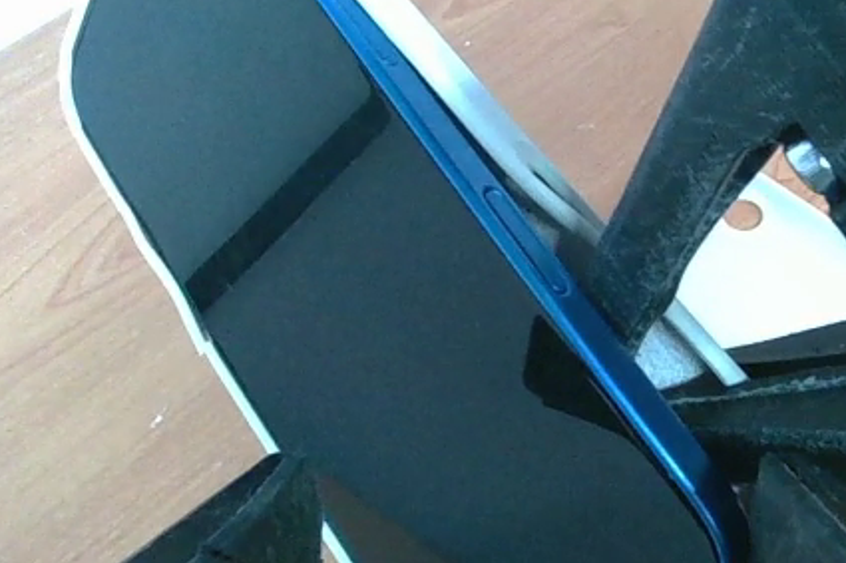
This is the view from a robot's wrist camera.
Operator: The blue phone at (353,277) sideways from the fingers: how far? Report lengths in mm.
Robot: left 29 mm
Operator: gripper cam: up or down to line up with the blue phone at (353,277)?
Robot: up
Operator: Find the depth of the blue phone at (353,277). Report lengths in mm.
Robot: 124 mm
